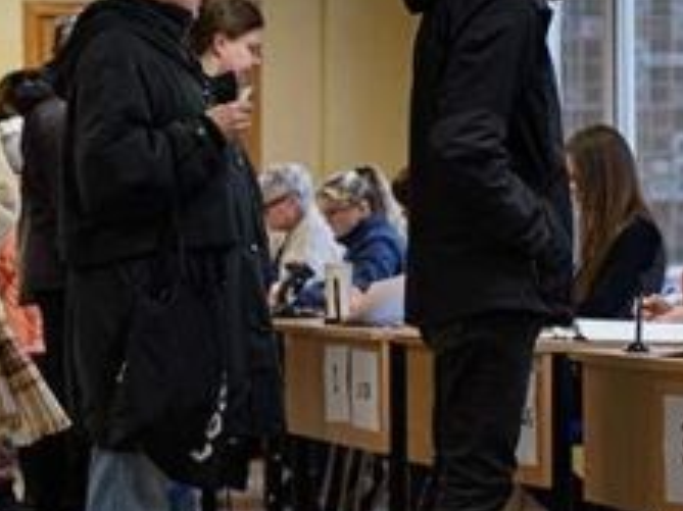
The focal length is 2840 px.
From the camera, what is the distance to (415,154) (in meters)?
5.03

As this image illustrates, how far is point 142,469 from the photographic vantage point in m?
5.05

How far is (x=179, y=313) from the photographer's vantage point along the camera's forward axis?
16.4 feet

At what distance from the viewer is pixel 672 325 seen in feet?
19.3

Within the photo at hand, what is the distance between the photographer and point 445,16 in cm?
499

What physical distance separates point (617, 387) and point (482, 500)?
54 cm

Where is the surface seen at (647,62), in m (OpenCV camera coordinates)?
(1.14, -0.72, 10.75)

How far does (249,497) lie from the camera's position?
32.4 feet

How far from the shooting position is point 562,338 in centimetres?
584

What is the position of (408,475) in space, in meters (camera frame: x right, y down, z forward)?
(0.16, 0.52, 6.77)

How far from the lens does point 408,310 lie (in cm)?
509

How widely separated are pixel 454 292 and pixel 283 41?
8026mm

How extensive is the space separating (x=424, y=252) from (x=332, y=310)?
270cm

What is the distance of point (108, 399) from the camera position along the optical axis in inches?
196

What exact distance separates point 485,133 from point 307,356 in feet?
9.59

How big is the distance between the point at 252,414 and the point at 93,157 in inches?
44.0

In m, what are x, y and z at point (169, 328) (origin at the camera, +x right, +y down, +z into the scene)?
(-0.30, 0.13, 4.99)
